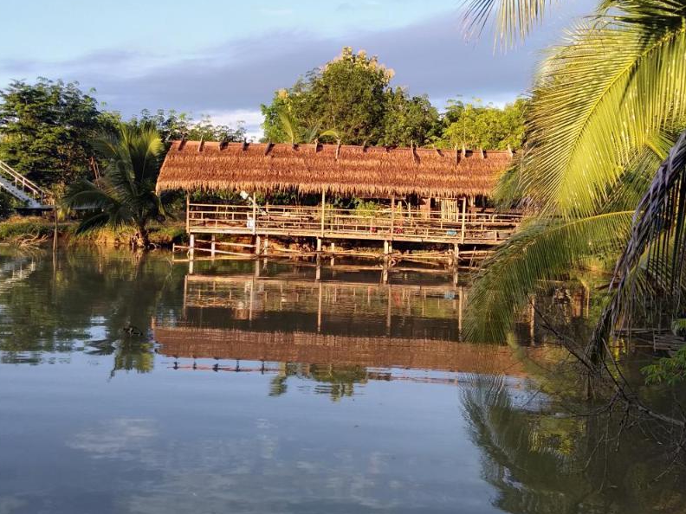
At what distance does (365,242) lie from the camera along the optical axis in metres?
24.4

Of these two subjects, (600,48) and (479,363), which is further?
(479,363)

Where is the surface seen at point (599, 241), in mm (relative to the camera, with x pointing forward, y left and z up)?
(6417, -1845, 112)

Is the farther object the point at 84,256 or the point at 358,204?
the point at 358,204

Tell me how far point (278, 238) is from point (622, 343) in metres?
15.2

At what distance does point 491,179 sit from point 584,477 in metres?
16.7

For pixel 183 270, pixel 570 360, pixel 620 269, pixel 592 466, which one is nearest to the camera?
pixel 620 269

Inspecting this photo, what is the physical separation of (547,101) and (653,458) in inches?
101

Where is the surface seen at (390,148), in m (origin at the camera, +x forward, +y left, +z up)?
(22.98, -1.23, 2.83)

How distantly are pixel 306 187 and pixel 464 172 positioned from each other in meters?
3.99

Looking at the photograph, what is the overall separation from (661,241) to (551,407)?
409cm

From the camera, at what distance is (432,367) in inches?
360

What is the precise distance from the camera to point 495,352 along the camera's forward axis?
32.8ft

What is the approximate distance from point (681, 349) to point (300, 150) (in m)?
17.9

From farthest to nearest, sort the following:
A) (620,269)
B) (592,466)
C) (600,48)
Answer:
(592,466) → (600,48) → (620,269)

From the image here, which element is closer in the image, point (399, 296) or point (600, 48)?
point (600, 48)

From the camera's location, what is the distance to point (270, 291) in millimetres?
15566

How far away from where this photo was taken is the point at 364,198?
22.7 meters

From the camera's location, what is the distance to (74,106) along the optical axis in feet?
103

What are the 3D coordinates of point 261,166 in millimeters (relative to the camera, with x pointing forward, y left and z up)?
(21975, 2039, 2256)

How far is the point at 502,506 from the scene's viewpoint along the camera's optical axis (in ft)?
16.6

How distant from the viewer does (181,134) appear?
32.5 m

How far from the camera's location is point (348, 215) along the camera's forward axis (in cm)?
2259
